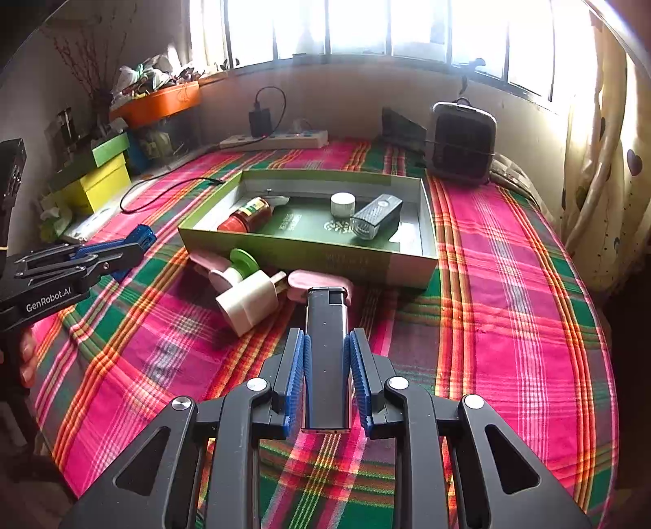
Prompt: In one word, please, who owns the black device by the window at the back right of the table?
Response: Can't tell; the photo doesn't show who owns it.

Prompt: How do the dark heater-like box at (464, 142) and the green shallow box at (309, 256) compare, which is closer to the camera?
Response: The green shallow box.

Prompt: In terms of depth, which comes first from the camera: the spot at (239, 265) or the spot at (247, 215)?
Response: The spot at (239, 265).

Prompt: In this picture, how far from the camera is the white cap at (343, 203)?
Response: ~26.2 cm.

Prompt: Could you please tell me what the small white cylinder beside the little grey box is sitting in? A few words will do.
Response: In the green open box

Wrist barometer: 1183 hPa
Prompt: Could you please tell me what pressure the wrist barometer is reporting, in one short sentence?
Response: The wrist barometer reads 1183 hPa.

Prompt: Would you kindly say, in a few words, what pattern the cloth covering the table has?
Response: A multicoloured plaid

